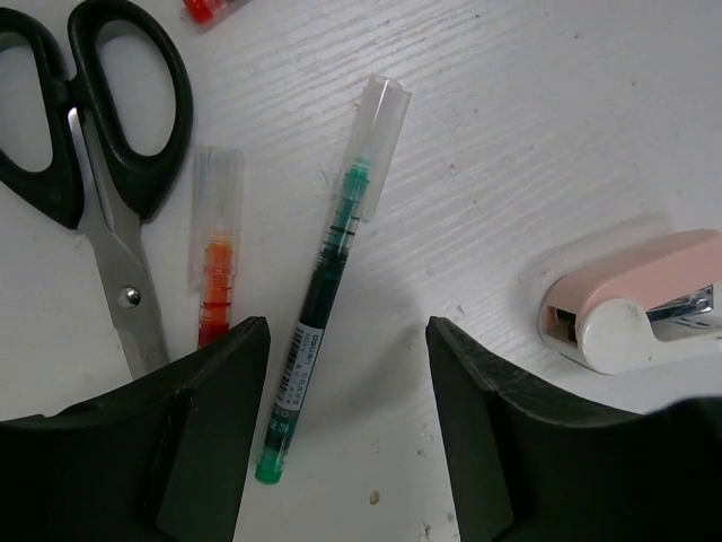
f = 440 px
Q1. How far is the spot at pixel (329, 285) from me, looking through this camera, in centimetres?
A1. about 14.6 cm

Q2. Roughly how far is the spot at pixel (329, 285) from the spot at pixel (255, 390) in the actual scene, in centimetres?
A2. about 4.0 cm

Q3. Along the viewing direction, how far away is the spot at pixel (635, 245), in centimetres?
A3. about 16.8 cm

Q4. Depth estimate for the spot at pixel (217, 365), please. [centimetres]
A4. about 9.9 cm

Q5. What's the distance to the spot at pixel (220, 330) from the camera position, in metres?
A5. about 0.143 m

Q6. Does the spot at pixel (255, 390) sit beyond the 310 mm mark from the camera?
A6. no

